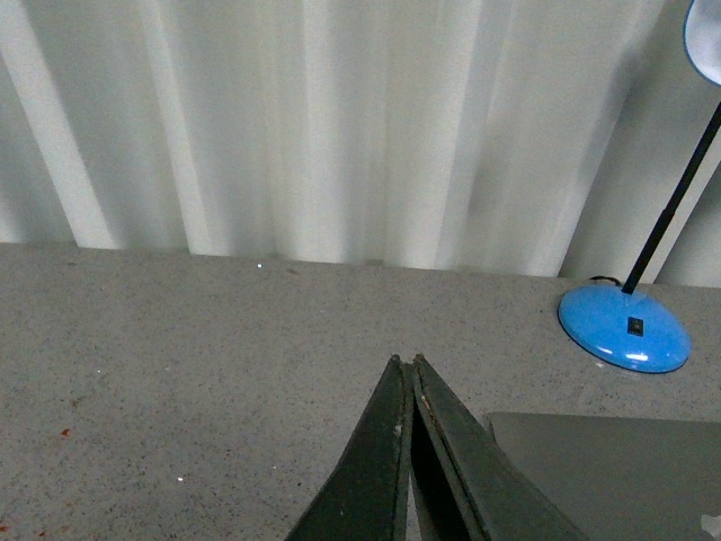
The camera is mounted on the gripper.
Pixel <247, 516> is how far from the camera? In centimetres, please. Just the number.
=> 32
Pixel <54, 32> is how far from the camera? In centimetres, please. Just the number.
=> 45
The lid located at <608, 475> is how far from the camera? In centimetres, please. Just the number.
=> 36
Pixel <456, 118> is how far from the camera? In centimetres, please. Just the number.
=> 48
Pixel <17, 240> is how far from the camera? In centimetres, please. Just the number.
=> 61
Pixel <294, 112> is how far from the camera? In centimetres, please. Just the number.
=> 49
